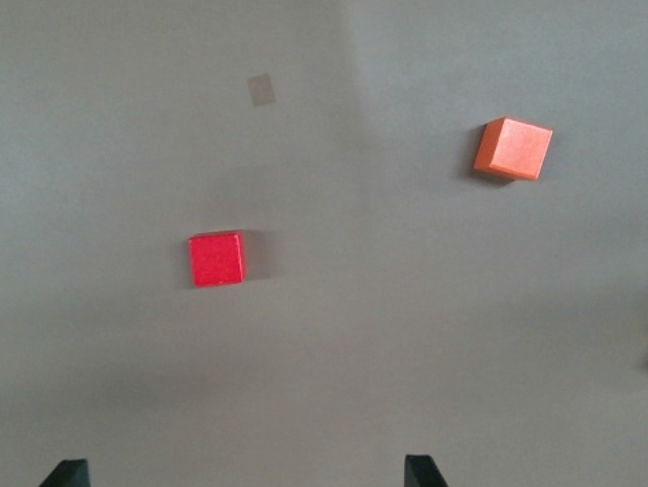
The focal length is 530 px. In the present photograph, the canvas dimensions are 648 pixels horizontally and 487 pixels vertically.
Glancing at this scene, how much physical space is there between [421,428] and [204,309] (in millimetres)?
276

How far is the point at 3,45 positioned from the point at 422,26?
1.395 feet

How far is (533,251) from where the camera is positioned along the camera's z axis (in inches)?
22.87

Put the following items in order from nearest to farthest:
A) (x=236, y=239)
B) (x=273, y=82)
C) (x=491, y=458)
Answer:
(x=236, y=239) < (x=273, y=82) < (x=491, y=458)

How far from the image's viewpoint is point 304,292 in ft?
1.87

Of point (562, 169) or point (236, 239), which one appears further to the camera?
point (562, 169)

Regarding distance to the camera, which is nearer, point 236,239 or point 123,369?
point 236,239

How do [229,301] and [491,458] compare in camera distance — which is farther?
[491,458]

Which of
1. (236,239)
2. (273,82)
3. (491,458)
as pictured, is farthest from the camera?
(491,458)

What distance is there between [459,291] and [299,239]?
18.1 centimetres

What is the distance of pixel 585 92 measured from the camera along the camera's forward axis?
0.57 metres

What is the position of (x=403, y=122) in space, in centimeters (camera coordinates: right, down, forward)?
(8.0, -12.3, 55.7)

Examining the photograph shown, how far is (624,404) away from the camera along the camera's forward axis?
60.6cm

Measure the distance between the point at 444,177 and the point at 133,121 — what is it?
12.89 inches

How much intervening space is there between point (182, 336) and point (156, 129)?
8.72 inches

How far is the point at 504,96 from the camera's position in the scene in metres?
0.56

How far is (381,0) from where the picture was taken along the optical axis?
54.3cm

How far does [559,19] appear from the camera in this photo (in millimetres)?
556

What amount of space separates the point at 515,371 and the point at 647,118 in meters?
0.29

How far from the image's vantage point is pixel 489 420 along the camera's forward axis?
59.9 centimetres

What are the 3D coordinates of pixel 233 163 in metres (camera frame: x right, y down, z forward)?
(-0.095, -0.082, 0.551)

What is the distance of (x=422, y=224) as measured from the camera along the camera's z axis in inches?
22.45

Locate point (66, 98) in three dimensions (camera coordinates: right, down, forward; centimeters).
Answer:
(-26.5, -15.0, 53.2)
